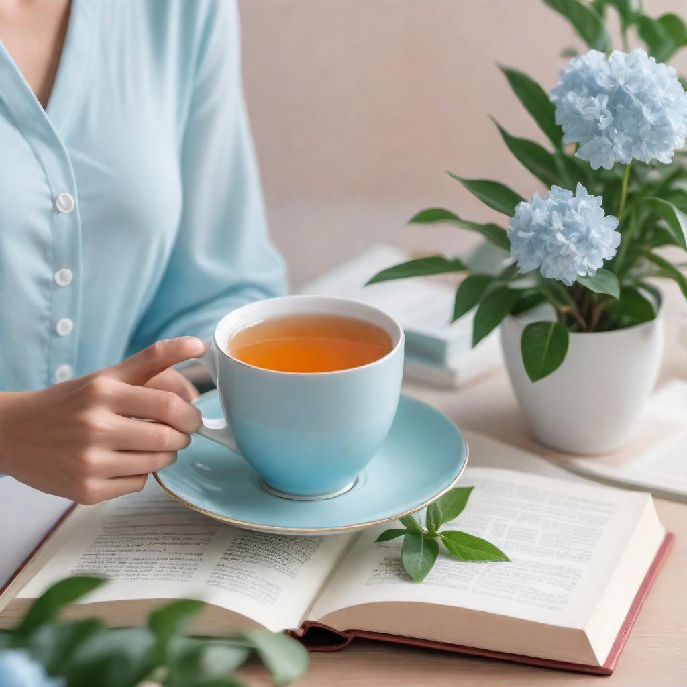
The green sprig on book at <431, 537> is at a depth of 68.4 cm.
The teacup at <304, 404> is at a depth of 65.7 cm.
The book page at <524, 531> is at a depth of 70.0 cm.
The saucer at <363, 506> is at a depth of 69.2 cm.
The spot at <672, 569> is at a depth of 70.6 cm.
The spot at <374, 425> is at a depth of 68.0 cm.
